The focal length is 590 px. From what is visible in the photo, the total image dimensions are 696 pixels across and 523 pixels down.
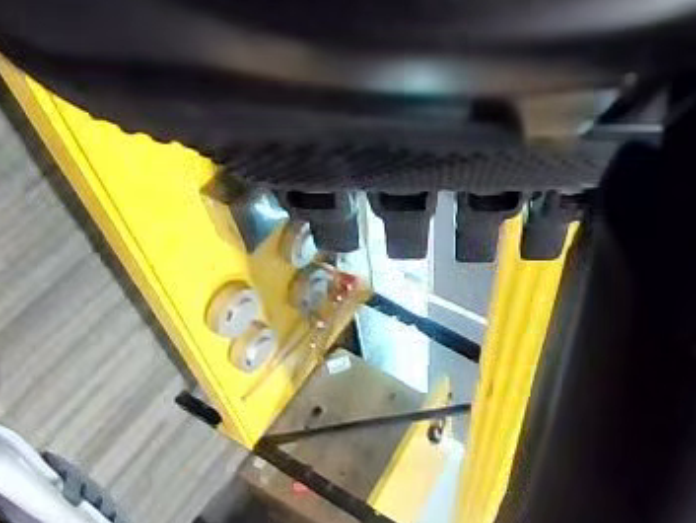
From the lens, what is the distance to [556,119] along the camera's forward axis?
5.2cm

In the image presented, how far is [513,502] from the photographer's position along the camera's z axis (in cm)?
6.4

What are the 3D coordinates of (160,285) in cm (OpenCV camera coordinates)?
(-26.0, 4.1, 89.3)

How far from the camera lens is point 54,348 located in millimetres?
1101

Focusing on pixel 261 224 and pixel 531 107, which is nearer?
pixel 531 107

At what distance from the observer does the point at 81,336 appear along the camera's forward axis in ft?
3.746

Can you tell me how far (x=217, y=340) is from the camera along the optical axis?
106.3 cm

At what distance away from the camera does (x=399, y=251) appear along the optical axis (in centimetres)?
15.4

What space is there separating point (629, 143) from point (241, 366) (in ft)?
3.630

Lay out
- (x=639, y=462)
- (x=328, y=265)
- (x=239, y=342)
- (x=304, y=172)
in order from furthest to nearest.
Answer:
(x=328, y=265)
(x=239, y=342)
(x=304, y=172)
(x=639, y=462)

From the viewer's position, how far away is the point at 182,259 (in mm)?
908

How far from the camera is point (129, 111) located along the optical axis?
6.0cm

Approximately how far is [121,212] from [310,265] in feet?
1.590

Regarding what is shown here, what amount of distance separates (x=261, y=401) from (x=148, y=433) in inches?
12.48

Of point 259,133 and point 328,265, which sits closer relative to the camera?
point 259,133

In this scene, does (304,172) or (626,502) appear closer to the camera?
(626,502)

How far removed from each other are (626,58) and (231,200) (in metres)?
0.852

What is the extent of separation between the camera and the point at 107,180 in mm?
751

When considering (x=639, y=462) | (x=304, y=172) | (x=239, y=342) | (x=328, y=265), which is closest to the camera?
(x=639, y=462)

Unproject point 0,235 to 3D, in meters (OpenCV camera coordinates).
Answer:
(-0.489, -0.028, 0.946)

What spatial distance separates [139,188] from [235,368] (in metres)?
0.450

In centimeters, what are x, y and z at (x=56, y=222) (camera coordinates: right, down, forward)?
(-44.2, -5.1, 100.9)

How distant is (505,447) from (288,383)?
89.8 cm
